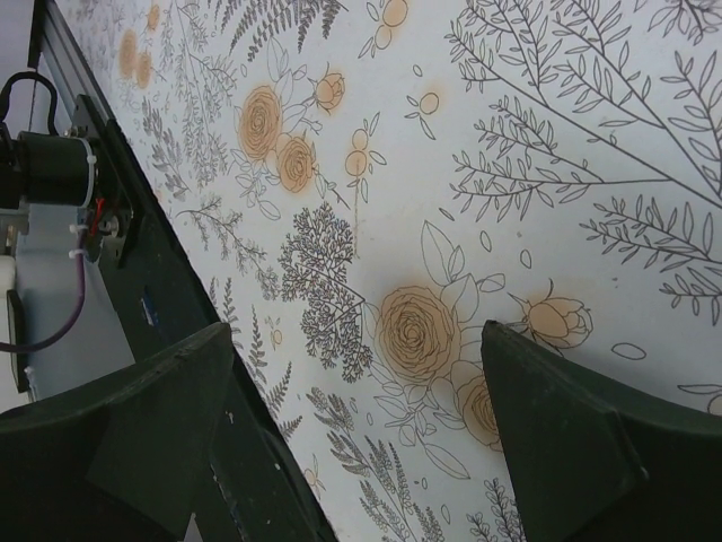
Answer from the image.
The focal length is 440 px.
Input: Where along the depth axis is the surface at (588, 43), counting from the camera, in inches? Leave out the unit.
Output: 5.0
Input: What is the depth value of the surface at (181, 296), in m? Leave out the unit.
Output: 0.319
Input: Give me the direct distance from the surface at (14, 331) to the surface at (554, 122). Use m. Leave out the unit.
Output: 0.873
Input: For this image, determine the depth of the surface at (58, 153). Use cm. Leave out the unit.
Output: 38.2
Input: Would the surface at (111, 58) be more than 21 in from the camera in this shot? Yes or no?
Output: no
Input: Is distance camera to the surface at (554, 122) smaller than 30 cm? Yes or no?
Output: yes
